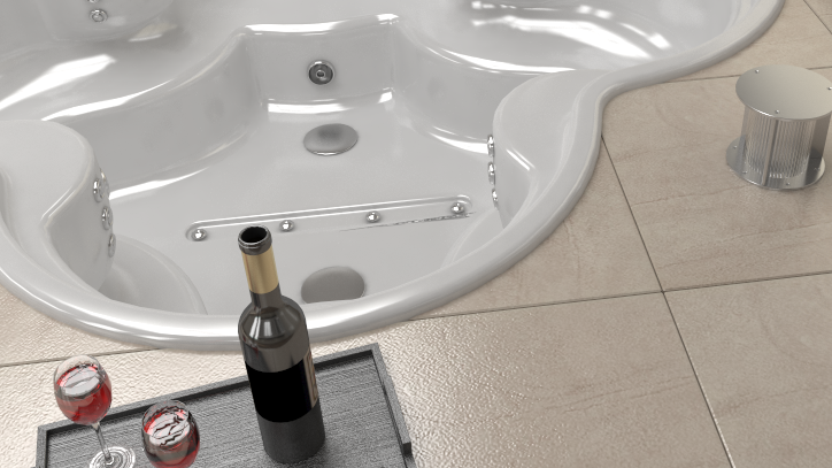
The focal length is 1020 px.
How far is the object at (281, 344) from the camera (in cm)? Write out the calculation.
Edges: (254, 225), (295, 463)
Physical size ~ 25.5 cm
Size in the image = sqrt((295 - 254)**2 + (463 - 225)**2) = 242 px
Depth = focal length * physical size / size in the image = 1020 * 25.5 / 242 = 107.5 cm
